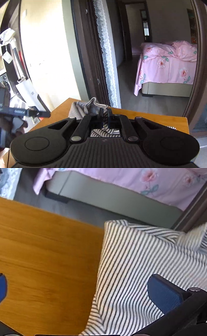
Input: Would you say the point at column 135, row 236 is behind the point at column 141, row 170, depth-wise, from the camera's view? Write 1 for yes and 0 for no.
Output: 0
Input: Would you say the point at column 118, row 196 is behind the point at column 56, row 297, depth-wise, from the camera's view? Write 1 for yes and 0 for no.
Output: 1
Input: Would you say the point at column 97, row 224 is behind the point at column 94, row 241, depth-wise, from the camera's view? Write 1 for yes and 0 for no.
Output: 1
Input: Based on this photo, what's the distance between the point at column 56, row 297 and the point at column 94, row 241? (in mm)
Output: 138mm
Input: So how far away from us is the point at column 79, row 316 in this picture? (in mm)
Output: 251mm
